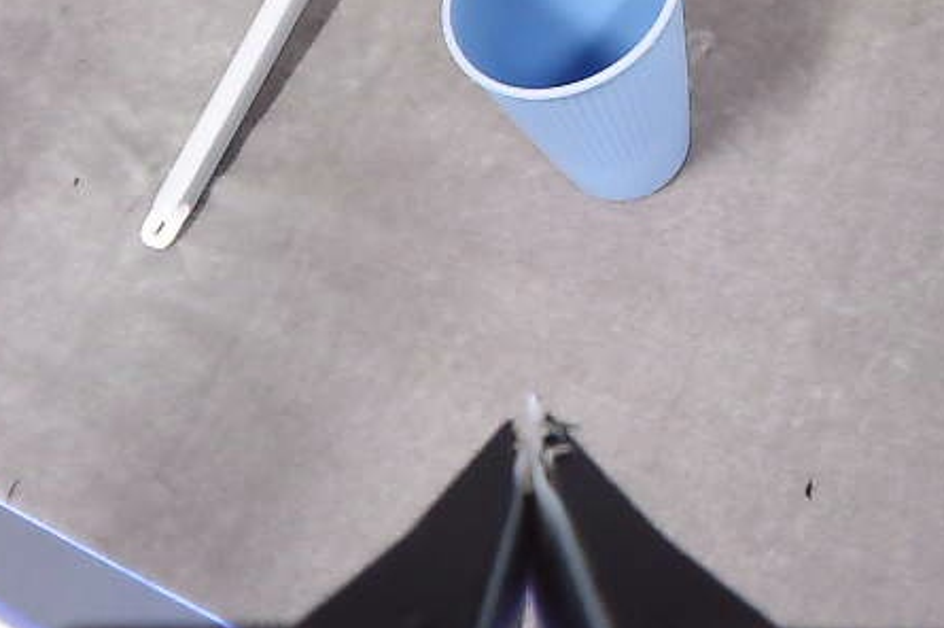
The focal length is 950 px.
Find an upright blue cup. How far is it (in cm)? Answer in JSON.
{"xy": [582, 41], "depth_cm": 39.4}
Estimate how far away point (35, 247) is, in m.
0.488
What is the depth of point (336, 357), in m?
0.414
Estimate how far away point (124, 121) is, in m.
0.503
